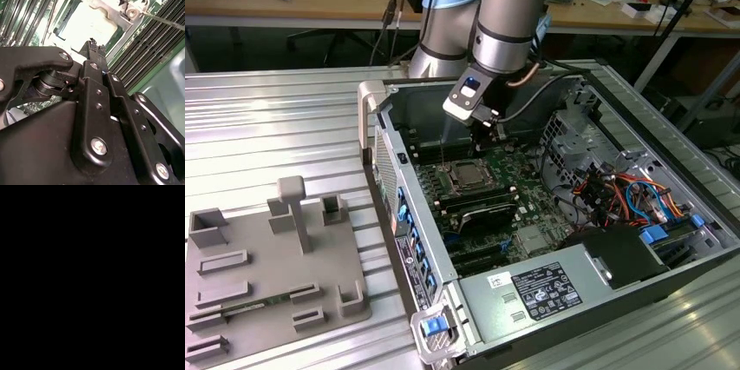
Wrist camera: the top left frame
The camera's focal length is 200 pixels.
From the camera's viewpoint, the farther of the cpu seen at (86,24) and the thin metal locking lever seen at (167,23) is the cpu.
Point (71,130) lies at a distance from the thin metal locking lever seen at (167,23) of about 11 cm.
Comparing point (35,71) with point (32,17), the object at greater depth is point (32,17).
